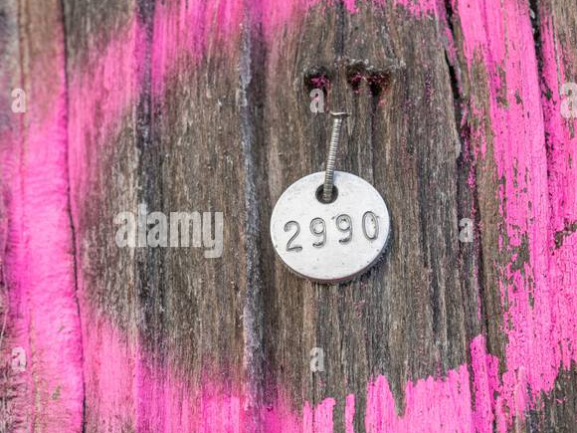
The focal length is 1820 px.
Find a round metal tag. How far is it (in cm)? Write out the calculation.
Position in the image: (329, 228)
Edges: (272, 236), (388, 219)
Apparent span = √((388 - 272)² + (236 - 219)²) = 117 px
Physical span ≈ 3.0 cm
Distance from the camera = focal length · physical span / apparent span = 1820 · 3.0 / 117 = 46.7 cm
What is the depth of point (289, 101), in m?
0.479
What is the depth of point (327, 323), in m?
0.464
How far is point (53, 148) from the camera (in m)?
0.502
